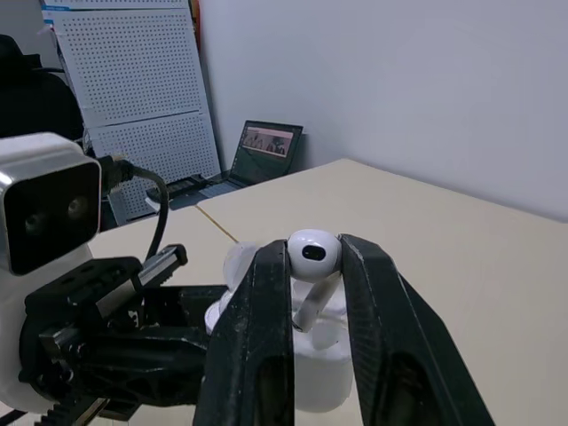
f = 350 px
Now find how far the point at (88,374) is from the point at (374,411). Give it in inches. Best guess: 4.2 in.
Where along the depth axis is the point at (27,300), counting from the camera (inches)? That's 5.0 in.
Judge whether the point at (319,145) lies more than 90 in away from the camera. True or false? false
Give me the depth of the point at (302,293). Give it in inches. Around 4.2 in.
